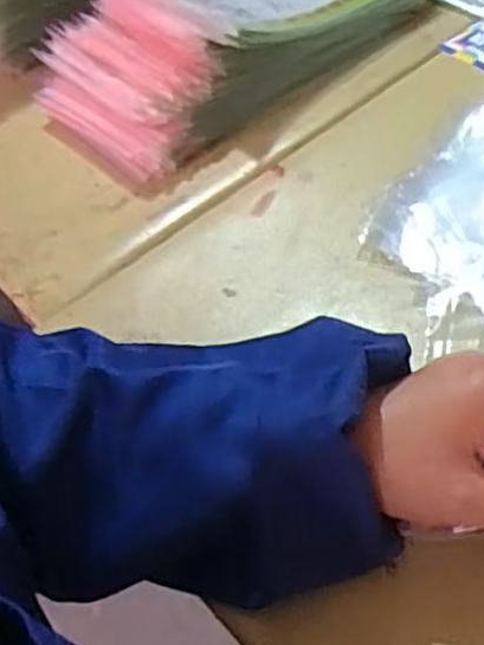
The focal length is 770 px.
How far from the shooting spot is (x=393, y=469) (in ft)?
1.08

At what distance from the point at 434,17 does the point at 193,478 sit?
496 mm

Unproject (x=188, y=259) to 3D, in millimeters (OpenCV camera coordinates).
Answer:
(-33, -41, 541)

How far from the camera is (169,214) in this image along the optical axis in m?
0.58

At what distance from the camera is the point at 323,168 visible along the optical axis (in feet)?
1.86

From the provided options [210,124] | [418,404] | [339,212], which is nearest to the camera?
[418,404]

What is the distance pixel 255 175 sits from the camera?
0.59 meters

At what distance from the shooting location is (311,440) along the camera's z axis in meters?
0.31

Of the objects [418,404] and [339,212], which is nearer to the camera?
[418,404]

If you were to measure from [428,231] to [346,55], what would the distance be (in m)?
0.22

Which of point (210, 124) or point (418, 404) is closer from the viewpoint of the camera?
point (418, 404)

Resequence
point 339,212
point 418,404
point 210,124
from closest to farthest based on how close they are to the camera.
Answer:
point 418,404 < point 339,212 < point 210,124

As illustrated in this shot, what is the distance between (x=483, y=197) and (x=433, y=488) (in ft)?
0.83

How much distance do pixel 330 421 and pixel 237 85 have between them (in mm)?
384

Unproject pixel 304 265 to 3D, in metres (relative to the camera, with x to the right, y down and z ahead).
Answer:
(0.043, -0.037, 0.513)

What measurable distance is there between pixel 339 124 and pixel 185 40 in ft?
0.43

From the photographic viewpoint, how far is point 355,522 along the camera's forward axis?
1.083 ft

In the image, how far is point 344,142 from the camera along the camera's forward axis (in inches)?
22.96

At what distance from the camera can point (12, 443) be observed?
0.38 metres

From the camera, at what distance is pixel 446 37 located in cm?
64.1

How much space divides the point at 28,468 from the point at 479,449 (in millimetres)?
206

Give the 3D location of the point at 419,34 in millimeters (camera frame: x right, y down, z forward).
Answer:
(154, -244, 656)
